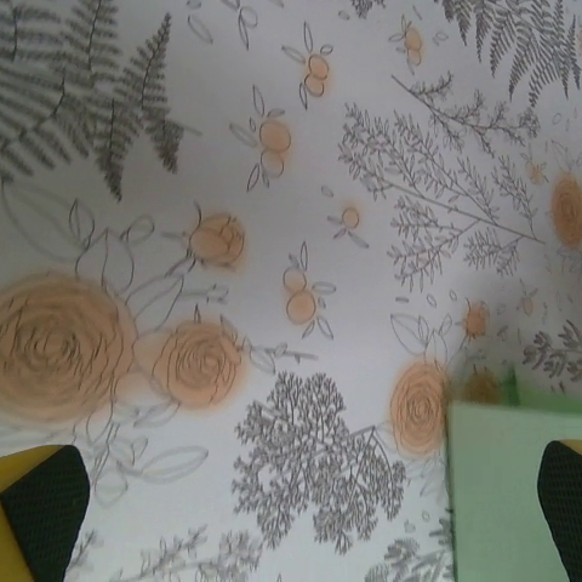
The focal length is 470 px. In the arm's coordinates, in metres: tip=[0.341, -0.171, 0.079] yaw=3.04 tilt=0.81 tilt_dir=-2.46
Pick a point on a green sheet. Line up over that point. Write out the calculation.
Green sheet: at (503, 484)
Where the gripper would land: (186, 419)
Error right in the picture ≈ 0.124 m
Error up in the picture ≈ -0.038 m
Picture right, in the arm's axes = (cos(yaw), sin(yaw)) = (cos(3.04), sin(3.04)) = (-0.995, 0.101)
Picture up, in the arm's axes = (-sin(yaw), cos(yaw)) = (-0.101, -0.995)
Move = error right × picture right + error up × picture up = 0.124 × (-0.995, 0.101) + (-0.038) × (-0.101, -0.995) = (-0.120, 0.050) m
Goal = tip + move = (0.341, -0.171) + (-0.120, 0.050) = (0.221, -0.121) m
Distance to move = √((-0.120)² + 0.050²) = 0.130 m
Lined up before the move (within 0.02 m)? 0.130 ≥ 0.02, so no
